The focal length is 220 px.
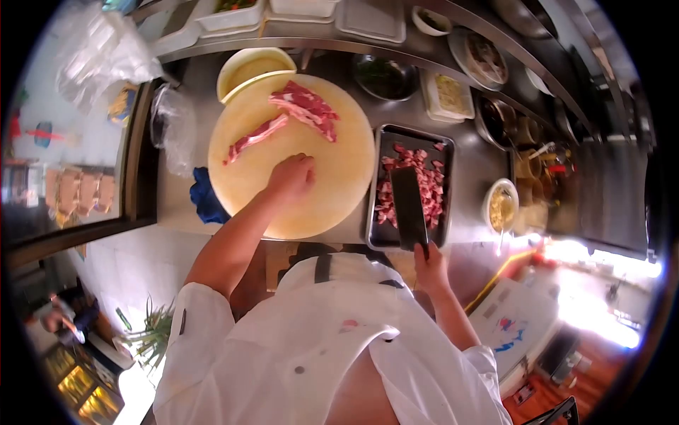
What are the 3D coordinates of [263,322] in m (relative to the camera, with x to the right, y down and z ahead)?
(-0.101, 0.175, 0.273)

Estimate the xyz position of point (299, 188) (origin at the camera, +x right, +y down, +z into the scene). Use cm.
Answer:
(-7.3, -3.2, 48.1)

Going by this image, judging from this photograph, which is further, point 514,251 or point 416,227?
point 514,251

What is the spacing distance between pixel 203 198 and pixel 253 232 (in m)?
0.308

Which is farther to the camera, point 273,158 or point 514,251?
point 514,251

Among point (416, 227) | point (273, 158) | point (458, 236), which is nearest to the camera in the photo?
point (416, 227)

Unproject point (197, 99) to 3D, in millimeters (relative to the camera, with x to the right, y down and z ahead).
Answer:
(-569, -437, 711)

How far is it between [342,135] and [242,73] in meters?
0.404

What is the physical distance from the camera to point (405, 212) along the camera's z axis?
49.0cm

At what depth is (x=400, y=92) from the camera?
0.609m

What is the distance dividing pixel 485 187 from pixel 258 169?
85.2cm

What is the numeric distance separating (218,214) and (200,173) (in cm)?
14.0

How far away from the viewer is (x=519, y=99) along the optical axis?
528 mm

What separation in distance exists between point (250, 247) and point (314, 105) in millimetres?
385

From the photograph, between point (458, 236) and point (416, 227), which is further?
point (458, 236)

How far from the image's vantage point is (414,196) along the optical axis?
0.461 metres

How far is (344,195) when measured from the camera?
1.930 ft

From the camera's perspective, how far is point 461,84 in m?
0.614

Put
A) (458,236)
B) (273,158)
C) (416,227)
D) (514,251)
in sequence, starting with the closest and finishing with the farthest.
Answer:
1. (416,227)
2. (273,158)
3. (458,236)
4. (514,251)

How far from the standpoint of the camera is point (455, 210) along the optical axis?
2.201ft

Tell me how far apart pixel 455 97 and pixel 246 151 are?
29.26 inches

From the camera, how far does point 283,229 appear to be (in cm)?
58.0

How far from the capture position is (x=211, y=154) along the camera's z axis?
1.750 feet
